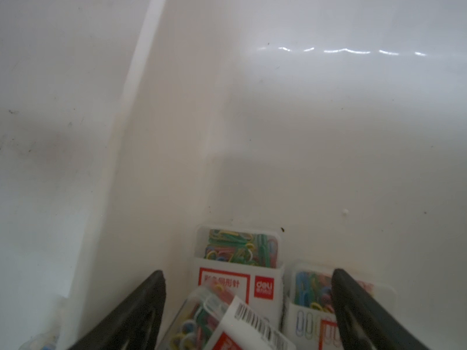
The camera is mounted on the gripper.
How far ahead, along the approach direction, is the box seen at (255, 282) from the gripper fingers?
=> 0.2 inches
